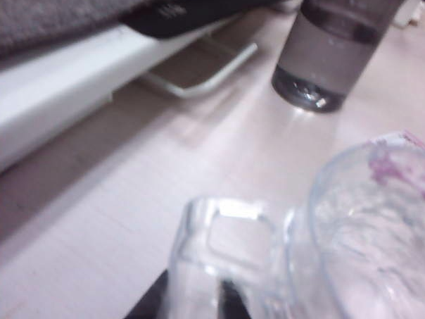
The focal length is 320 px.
Can you tell me how I should move the hand, sideways, vertically and forward or back, to get to the bottle at (x=332, y=44) in m?
Answer: 0.089 m to the right, 0.032 m up and 0.188 m forward.
